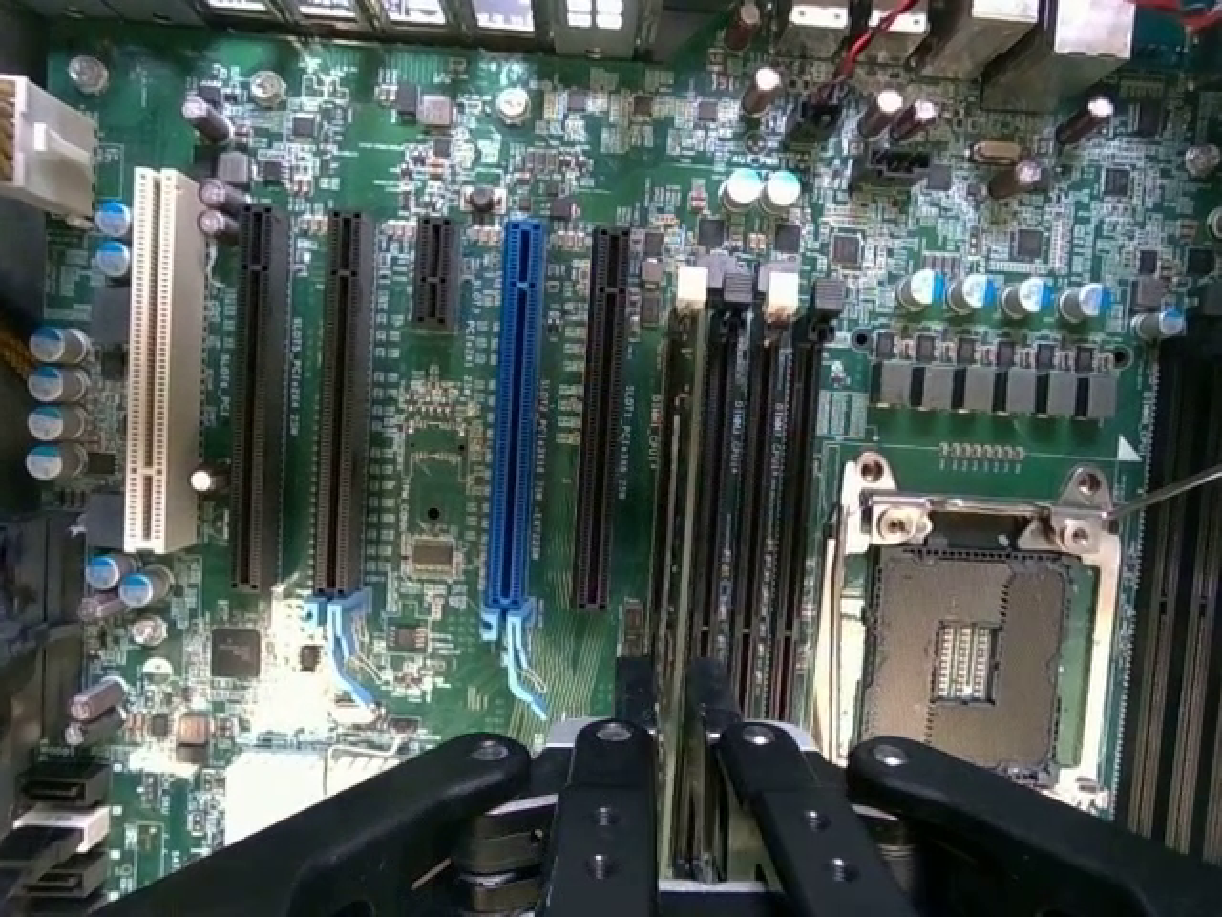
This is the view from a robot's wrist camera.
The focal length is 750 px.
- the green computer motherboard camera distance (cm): 18.4
